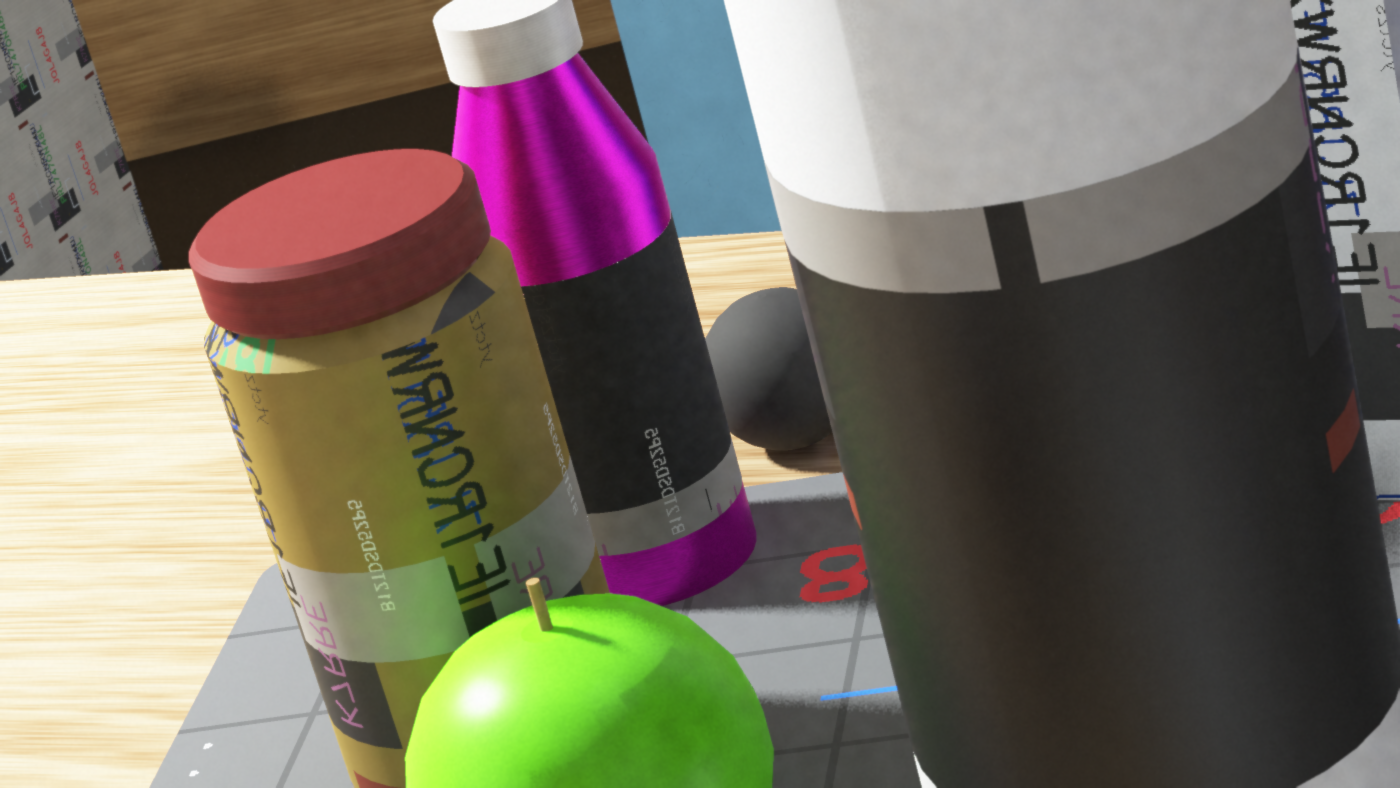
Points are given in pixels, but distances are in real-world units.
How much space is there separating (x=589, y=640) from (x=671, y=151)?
6.721 ft

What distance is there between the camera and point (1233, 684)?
52.2cm

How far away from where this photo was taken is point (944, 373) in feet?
1.652

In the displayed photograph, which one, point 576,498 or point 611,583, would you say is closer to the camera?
point 576,498

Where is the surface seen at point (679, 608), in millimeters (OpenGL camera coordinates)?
(-5, -49, -727)

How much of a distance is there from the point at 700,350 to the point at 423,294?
0.125 metres

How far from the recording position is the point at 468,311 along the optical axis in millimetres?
613

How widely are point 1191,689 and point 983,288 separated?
0.079 m

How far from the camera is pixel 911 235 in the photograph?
49.4 centimetres

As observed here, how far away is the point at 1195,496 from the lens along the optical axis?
50.8cm

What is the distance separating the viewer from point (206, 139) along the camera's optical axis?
4049 millimetres

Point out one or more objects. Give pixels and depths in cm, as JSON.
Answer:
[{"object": "jar", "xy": [389, 427], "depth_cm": 61.1}]

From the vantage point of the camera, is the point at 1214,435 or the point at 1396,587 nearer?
the point at 1214,435

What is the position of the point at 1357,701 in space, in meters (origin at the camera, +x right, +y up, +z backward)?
(0.110, -0.051, -0.538)

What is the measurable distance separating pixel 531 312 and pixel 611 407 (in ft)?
0.092

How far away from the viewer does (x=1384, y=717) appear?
54.6 cm

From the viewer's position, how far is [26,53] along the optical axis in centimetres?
277.6

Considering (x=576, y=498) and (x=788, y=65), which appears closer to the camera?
(x=788, y=65)
